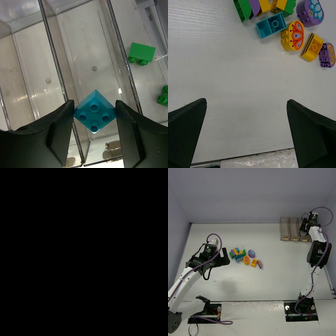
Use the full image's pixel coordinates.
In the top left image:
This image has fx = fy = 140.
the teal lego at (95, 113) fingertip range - 15mm.
